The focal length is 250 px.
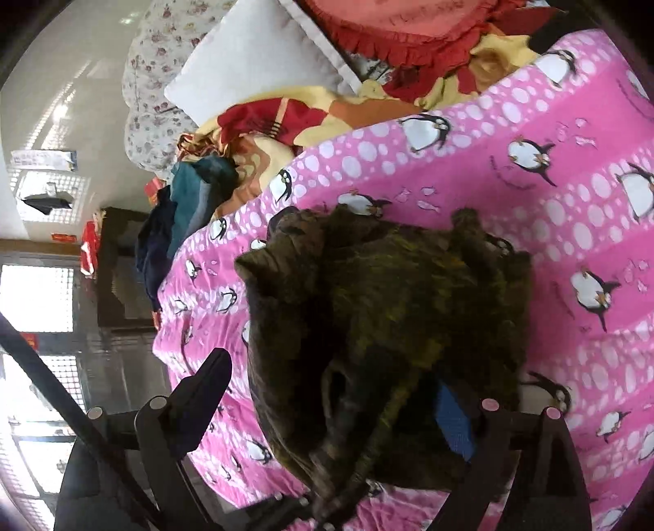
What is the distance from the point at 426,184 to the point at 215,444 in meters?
0.597

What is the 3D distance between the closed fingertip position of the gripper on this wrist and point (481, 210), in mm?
188

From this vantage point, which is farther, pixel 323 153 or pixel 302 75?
pixel 302 75

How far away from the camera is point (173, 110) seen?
0.493 meters

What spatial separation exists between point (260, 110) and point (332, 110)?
6.42 inches

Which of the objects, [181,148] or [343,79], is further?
[181,148]

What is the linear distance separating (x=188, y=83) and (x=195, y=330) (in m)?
0.540

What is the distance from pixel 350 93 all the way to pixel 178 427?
0.505 metres

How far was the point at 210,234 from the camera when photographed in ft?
1.382

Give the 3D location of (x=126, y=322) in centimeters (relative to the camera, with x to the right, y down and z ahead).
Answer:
(-131.8, 27.9, 129.2)

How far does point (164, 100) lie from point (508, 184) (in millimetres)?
792

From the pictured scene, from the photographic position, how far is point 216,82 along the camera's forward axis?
0.359 meters

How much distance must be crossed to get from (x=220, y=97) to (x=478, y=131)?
1.564 feet

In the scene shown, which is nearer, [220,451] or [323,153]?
[323,153]

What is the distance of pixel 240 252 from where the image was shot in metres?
0.392

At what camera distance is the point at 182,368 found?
417 millimetres

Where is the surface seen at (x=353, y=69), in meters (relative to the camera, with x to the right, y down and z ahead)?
(0.062, -0.425, 0.369)

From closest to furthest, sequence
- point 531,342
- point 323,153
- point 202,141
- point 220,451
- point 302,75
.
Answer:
point 531,342, point 323,153, point 302,75, point 220,451, point 202,141

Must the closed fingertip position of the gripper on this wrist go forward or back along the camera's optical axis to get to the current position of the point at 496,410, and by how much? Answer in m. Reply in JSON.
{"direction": "back", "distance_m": 0.068}

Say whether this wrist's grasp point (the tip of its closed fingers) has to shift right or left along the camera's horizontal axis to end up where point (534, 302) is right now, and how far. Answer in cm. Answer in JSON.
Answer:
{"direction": "right", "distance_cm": 16.0}

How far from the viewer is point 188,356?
373 millimetres

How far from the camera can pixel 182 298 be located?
475 millimetres

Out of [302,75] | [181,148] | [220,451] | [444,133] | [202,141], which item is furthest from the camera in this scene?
[181,148]

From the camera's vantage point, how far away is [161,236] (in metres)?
0.523

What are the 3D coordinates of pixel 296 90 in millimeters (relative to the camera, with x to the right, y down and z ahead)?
(-43, -305, 316)

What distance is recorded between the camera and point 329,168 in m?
0.249

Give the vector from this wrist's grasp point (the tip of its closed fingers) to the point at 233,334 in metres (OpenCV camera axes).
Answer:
(-0.122, 0.037, 0.192)
